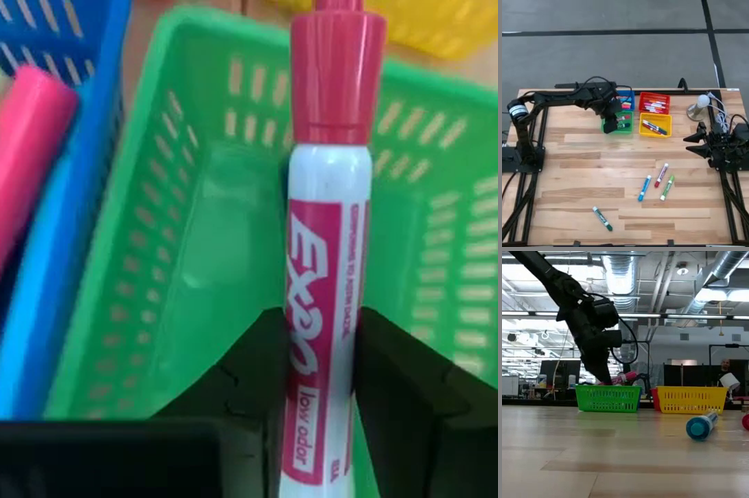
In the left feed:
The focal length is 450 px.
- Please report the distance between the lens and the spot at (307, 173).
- Roughly 85 millimetres.
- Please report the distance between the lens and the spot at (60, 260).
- Roughly 114 millimetres.
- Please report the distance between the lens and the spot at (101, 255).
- Roughly 110 millimetres.
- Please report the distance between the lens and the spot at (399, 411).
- Roughly 70 millimetres.
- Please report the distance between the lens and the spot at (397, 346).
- Roughly 80 millimetres.
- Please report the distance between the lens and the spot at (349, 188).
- Roughly 83 millimetres.
